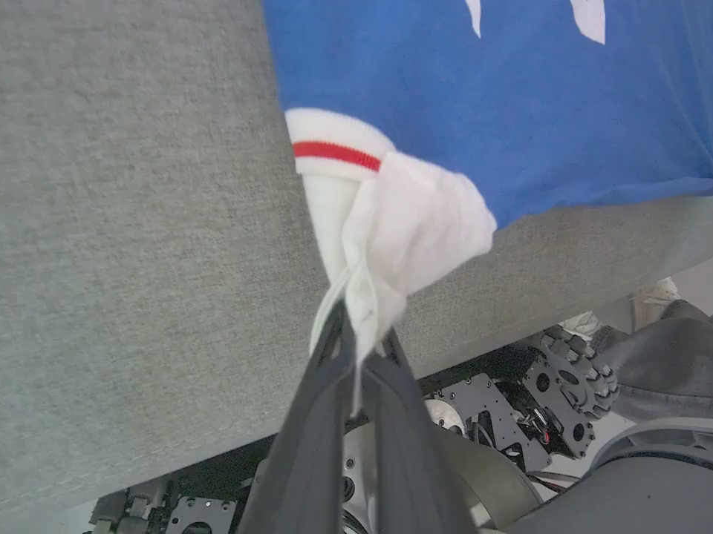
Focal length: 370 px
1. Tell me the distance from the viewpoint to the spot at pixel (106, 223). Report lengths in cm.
Around 11.4 cm
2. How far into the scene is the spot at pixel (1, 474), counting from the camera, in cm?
Around 11.4 cm
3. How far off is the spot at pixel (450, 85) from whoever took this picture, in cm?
Around 15.6 cm
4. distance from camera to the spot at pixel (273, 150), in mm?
Around 132 mm
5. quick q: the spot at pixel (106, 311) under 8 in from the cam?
Yes
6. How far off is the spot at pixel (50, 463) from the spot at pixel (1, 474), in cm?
Around 1.3 cm
